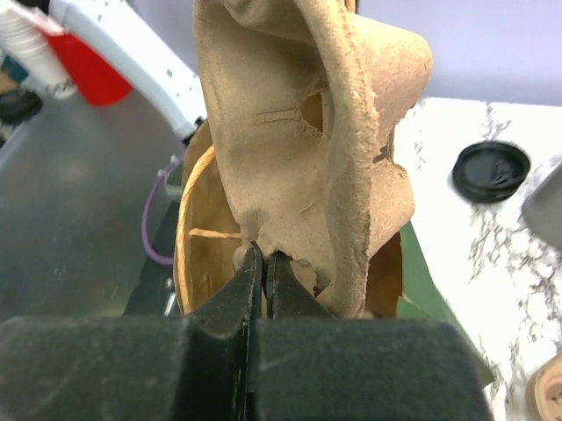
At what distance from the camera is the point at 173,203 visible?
555mm

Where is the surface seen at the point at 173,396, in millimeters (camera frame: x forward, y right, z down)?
(34, -11, 18)

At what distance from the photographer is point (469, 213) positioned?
0.508 meters

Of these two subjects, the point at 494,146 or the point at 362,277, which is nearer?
the point at 362,277

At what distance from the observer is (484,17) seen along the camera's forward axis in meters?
0.550

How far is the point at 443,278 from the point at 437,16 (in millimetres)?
427

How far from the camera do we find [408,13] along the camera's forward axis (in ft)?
1.866

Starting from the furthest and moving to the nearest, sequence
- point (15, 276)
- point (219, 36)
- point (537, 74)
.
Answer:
point (537, 74) > point (15, 276) > point (219, 36)

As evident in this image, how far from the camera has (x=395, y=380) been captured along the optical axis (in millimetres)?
30

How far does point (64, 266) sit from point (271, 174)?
487mm

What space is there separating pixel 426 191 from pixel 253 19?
48.5cm

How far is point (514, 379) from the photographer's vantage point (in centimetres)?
38.9

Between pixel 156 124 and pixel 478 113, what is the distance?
0.595 metres

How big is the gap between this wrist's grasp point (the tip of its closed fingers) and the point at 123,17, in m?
0.372

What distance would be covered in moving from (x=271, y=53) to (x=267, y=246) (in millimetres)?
74

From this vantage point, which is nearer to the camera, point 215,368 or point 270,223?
point 215,368

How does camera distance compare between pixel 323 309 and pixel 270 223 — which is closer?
pixel 323 309

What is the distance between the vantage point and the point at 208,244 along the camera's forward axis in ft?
0.656

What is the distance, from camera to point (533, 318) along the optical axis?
422 millimetres

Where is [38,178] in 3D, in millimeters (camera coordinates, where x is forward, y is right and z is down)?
(608, -437, -61)

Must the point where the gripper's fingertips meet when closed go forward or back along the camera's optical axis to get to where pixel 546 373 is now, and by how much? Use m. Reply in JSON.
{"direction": "forward", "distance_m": 0.188}

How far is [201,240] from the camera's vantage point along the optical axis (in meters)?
0.199

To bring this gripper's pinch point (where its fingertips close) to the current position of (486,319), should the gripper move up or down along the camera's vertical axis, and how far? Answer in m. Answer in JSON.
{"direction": "down", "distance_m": 0.114}

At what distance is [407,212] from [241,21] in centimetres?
9.4

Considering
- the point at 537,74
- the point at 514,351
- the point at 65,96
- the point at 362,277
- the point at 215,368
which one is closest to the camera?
the point at 215,368

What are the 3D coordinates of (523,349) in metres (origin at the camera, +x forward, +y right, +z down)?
(0.405, 0.286, 0.163)

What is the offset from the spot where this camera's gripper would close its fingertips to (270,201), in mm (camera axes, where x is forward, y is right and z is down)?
(0, 0, -24)
